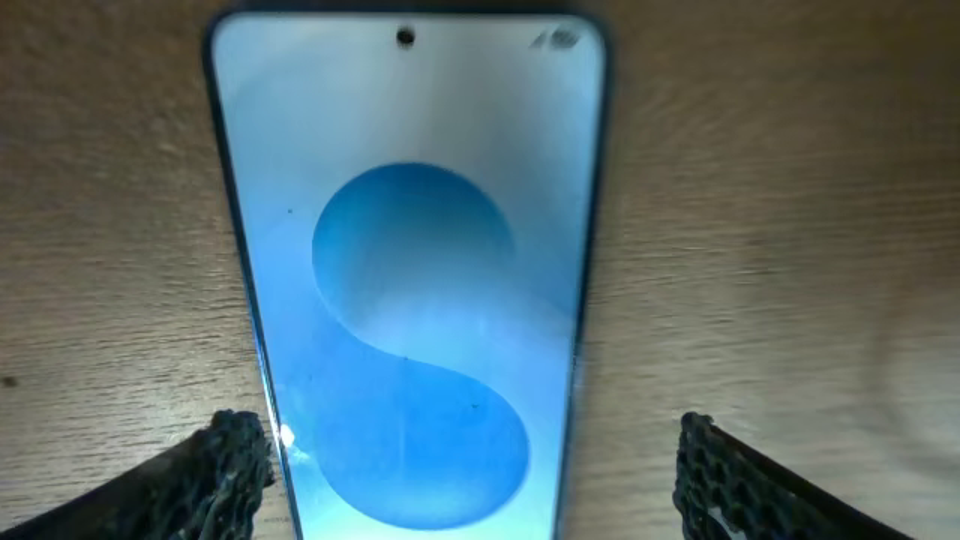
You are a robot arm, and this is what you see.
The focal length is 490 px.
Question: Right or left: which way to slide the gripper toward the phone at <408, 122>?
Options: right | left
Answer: left

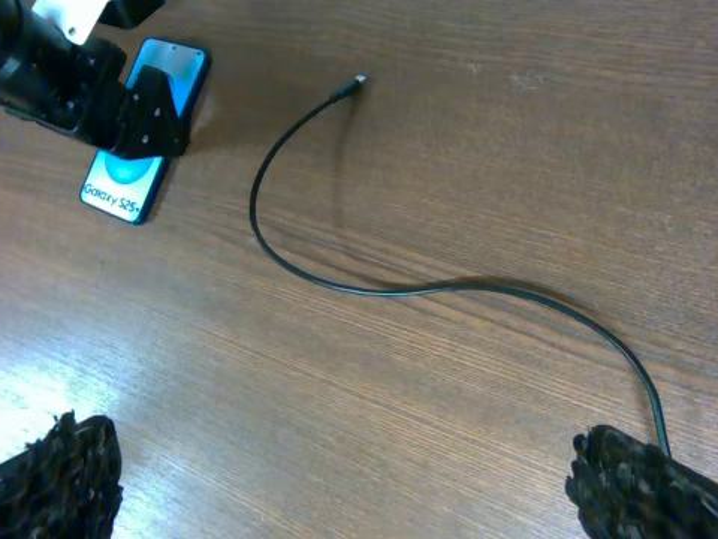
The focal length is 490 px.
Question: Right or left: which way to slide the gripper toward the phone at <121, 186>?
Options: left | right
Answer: left

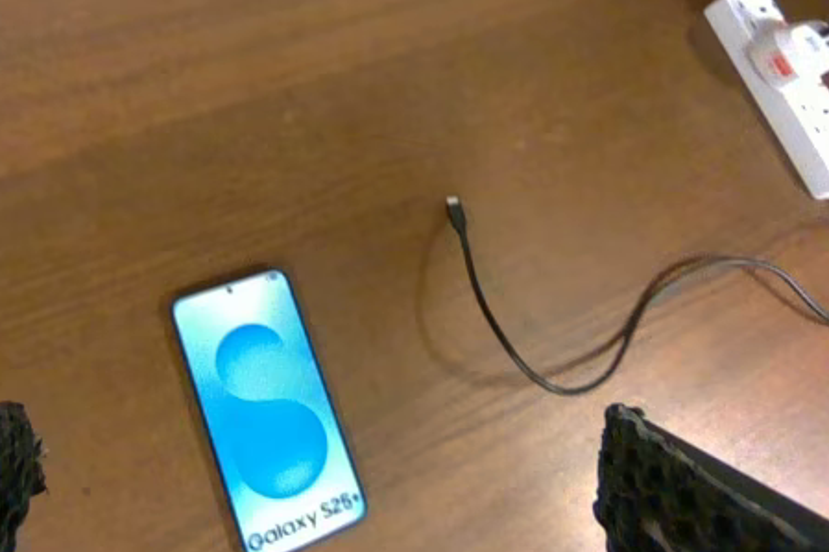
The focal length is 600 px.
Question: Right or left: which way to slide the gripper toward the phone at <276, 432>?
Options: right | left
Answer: left

